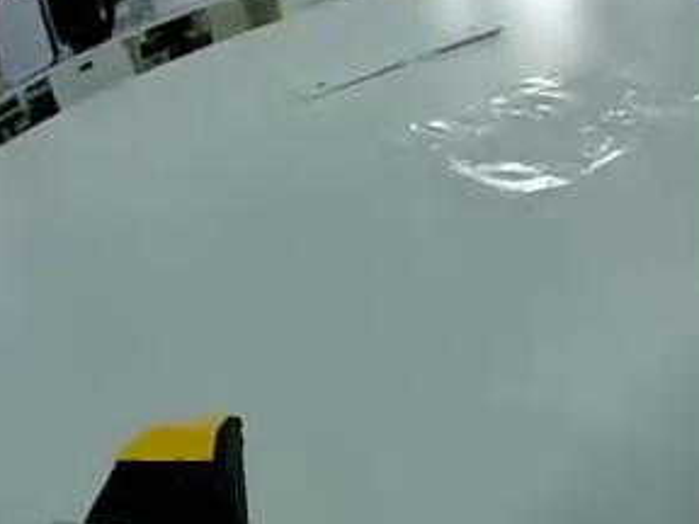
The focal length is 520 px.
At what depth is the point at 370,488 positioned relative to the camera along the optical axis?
200mm

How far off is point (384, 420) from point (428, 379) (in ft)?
0.096

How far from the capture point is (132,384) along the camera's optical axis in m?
0.289

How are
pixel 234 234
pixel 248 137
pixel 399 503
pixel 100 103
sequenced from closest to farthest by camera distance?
pixel 399 503 → pixel 234 234 → pixel 248 137 → pixel 100 103

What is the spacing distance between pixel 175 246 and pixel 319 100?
26.3 centimetres

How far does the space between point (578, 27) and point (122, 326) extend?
636mm

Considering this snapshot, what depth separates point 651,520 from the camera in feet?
0.480

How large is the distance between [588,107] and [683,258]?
0.214m

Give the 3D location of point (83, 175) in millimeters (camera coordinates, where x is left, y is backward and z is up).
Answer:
(358, -609, 93)

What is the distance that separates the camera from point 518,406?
207 mm

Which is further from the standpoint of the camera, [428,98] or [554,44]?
[554,44]

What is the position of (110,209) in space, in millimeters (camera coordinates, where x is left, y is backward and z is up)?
(254, -497, 43)

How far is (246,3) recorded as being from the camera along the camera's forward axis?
2.682 metres

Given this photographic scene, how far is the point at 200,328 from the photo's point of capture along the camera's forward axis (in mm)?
313

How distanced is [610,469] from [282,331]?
184 millimetres

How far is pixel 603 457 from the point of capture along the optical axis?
0.570 ft

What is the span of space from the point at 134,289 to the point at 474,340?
0.257 meters

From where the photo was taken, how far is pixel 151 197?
0.491m

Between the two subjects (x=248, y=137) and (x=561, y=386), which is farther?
(x=248, y=137)

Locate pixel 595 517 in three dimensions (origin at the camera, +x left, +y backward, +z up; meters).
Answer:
(-0.080, -0.157, -0.097)

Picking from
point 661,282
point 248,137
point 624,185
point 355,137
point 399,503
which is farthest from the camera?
point 248,137

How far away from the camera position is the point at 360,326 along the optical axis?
0.907ft

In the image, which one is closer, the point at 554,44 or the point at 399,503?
the point at 399,503
